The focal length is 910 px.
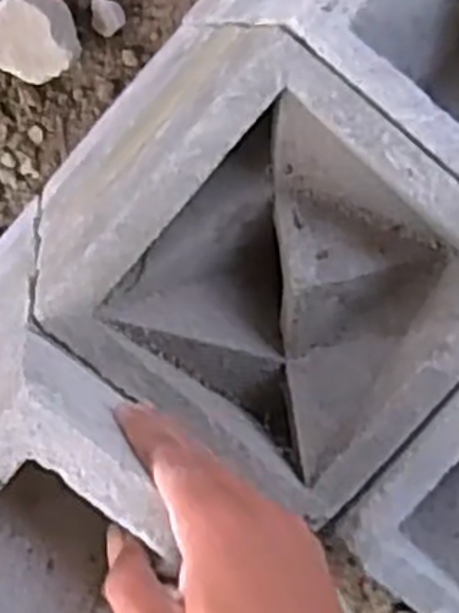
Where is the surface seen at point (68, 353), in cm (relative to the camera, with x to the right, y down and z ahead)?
(-8.5, 2.4, 48.6)

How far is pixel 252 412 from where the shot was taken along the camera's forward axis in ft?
1.854

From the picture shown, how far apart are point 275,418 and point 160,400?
3.52 inches

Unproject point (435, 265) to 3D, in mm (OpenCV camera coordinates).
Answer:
(119, -26, 556)

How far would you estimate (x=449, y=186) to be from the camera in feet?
1.611

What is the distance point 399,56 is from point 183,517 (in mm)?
271

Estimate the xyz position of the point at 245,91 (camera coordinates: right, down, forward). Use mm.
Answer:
(9, -109, 458)

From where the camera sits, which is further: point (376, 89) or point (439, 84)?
point (439, 84)

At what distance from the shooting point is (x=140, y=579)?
41.6cm

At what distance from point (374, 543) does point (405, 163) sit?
0.208m

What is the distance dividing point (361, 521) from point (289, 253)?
0.149m

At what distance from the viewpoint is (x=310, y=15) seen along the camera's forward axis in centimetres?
45.4

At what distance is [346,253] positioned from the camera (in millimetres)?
521

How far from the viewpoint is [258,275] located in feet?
1.758

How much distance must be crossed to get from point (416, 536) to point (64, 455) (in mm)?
266

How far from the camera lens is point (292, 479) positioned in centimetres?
53.1

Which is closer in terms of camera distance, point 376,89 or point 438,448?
point 376,89

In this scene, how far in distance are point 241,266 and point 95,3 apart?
0.384 meters

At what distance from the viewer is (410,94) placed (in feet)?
1.564

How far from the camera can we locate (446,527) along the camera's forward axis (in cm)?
58.0
